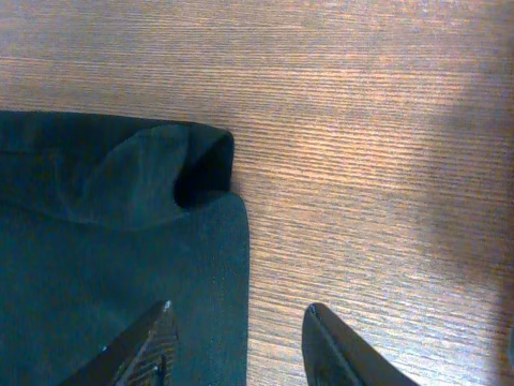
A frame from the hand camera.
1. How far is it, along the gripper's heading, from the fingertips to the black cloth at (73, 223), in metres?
Roughly 0.119 metres.
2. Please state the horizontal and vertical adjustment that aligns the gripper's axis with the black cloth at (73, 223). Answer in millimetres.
Left by 105 millimetres / down by 38 millimetres.
